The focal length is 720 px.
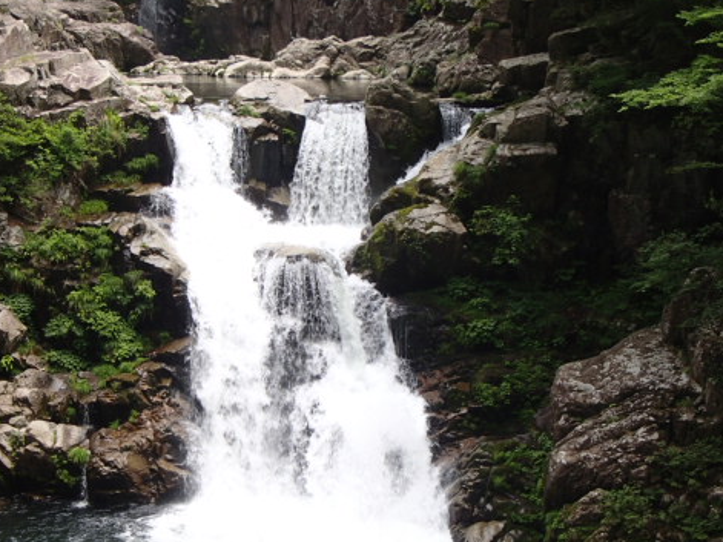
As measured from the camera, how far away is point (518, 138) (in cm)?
1799

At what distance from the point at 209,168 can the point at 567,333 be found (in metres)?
11.8

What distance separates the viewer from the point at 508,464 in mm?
14062

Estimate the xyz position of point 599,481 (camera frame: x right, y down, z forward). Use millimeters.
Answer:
(4125, 3663, 12653)

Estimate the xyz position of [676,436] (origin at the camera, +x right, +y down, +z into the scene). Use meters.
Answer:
(5.43, 2.88, 12.72)

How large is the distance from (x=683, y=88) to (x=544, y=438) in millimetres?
7000

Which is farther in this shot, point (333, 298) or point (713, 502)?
point (333, 298)

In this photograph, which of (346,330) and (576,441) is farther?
(346,330)

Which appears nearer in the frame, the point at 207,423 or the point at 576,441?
the point at 576,441

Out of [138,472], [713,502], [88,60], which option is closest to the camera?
[713,502]

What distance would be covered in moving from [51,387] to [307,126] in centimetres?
1154

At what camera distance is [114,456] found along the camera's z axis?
1498 centimetres

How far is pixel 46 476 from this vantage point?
578 inches

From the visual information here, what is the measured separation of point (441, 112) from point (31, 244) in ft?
40.2

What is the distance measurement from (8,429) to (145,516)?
3632mm

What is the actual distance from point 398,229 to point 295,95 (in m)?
9.19

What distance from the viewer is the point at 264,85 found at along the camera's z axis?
85.0 ft

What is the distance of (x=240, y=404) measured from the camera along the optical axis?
1683cm

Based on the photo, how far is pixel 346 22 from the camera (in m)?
38.8

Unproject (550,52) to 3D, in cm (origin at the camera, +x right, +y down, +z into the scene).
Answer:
(515, -595, 2050)

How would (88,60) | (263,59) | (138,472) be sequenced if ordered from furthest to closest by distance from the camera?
(263,59)
(88,60)
(138,472)

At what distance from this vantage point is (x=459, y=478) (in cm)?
1446

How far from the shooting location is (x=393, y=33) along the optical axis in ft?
120
